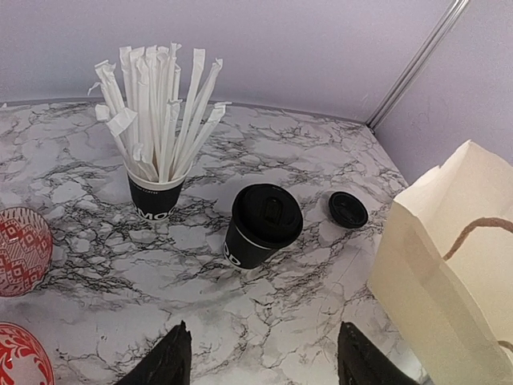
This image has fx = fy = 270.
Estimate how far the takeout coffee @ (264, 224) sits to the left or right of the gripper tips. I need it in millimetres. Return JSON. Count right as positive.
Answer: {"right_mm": 2}
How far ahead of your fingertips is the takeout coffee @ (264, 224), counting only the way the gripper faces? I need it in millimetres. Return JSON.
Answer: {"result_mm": 194}
